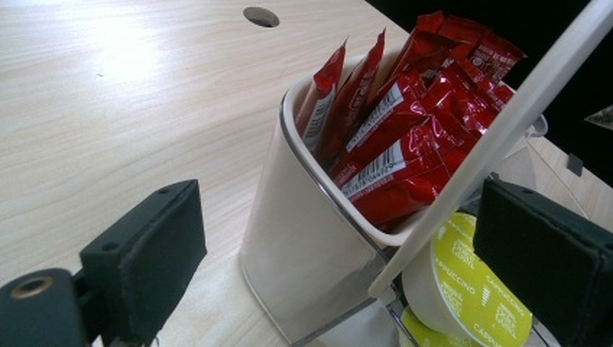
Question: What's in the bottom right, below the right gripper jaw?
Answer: Yellow-green cappuccino capsules

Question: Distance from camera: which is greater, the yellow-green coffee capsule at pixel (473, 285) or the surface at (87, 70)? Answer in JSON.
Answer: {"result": "surface at (87, 70)"}

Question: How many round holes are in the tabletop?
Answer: There is one round hole in the tabletop.

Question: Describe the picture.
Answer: A gripper's dark jaws are on either side of a pale container filled with shiny red sachets, with yellow-green cappuccino capsules beside it on a light wooden table.

